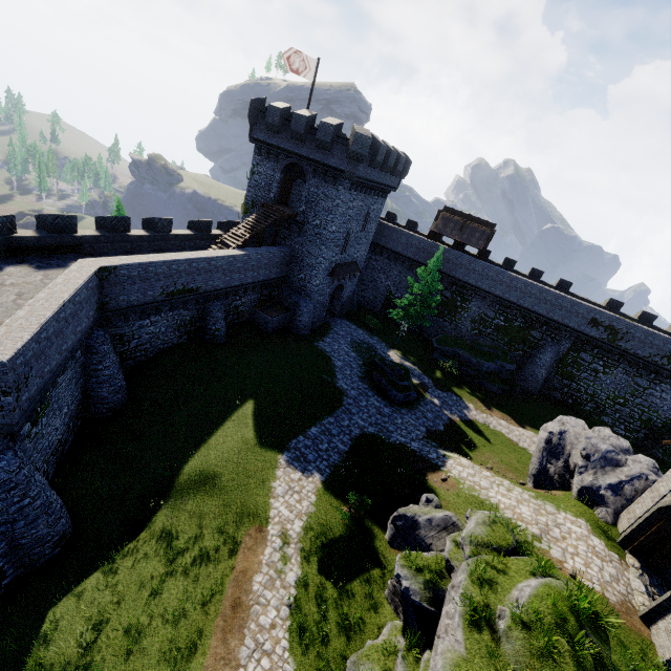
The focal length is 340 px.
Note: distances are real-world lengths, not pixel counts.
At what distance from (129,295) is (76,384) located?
17.4 ft

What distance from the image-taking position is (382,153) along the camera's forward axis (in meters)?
27.0

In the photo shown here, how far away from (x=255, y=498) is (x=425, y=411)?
1474cm

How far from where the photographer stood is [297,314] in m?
31.1

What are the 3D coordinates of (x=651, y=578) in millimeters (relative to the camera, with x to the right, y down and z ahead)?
(13279, 10196, 14094)

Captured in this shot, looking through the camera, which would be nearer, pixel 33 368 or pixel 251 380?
pixel 33 368

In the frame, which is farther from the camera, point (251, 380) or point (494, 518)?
point (251, 380)

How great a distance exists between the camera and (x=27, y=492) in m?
11.8

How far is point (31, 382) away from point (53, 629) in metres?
8.41

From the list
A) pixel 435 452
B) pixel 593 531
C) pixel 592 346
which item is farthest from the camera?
pixel 592 346

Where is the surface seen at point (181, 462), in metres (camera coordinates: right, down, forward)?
(-7.92, 6.57, 17.30)

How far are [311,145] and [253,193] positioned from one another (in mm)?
7502

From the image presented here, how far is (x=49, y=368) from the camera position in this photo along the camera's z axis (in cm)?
1279

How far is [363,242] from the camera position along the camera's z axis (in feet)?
115

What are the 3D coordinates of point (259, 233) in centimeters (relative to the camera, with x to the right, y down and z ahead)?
(-612, -823, 2700)

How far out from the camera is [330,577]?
44.8 feet

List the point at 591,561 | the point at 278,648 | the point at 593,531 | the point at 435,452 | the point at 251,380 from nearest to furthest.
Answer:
the point at 278,648 → the point at 591,561 → the point at 593,531 → the point at 435,452 → the point at 251,380

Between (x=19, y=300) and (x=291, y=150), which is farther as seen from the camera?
(x=291, y=150)

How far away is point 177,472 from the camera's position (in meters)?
16.9

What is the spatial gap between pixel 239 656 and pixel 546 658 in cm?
906

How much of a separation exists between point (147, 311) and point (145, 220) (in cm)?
693

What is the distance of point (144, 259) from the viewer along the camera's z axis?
61.5 ft

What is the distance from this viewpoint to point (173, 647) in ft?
37.1
